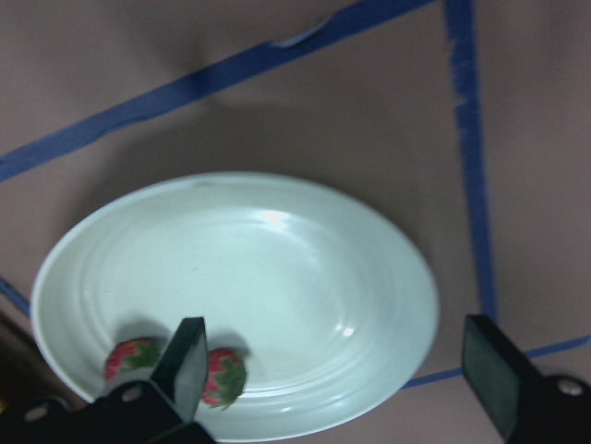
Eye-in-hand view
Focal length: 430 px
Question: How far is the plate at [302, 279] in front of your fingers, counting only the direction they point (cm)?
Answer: Looks like 6.0 cm.

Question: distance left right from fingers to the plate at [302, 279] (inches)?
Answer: Probably 0.5 in left.

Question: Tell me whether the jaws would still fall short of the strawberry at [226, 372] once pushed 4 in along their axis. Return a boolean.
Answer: false

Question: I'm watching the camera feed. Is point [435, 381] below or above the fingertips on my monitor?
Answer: Point [435, 381] appears below the fingertips in the image.

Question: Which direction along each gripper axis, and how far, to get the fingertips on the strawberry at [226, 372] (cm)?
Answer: It's 5.5 cm left, 5.9 cm down and 6.5 cm forward.

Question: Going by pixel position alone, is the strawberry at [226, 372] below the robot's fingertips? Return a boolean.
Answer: True.

